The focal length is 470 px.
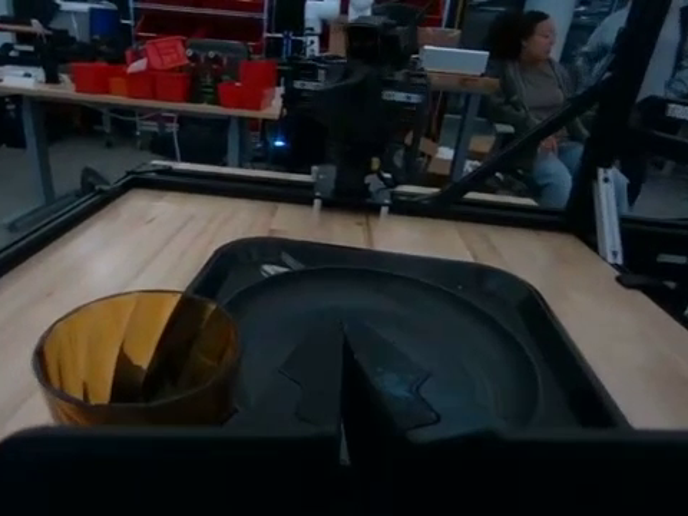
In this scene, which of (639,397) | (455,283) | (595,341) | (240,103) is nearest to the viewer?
(639,397)

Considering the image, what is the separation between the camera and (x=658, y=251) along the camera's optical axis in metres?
0.81

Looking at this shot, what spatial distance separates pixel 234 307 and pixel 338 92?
285 millimetres

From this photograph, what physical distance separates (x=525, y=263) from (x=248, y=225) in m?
0.39

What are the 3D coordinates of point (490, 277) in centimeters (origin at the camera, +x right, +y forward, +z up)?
(16.9, 55.4, -2.3)

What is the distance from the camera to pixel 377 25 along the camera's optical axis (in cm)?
54.0

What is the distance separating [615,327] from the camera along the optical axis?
52.6 cm

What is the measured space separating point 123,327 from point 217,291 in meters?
0.24

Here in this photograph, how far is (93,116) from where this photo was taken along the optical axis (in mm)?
4286

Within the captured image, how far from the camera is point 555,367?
0.42m

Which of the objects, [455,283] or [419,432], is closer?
[419,432]

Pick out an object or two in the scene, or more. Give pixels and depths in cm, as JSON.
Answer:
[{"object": "table", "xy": [459, 83], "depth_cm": 240.3}]

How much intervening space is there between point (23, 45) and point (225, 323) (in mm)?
3265

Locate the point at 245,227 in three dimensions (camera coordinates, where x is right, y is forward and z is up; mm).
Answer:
(-143, 663, 44)

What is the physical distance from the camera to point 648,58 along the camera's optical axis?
26.57 inches

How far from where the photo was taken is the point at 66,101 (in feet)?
7.34

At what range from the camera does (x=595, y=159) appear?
2.479 ft

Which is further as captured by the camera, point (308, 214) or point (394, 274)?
point (308, 214)
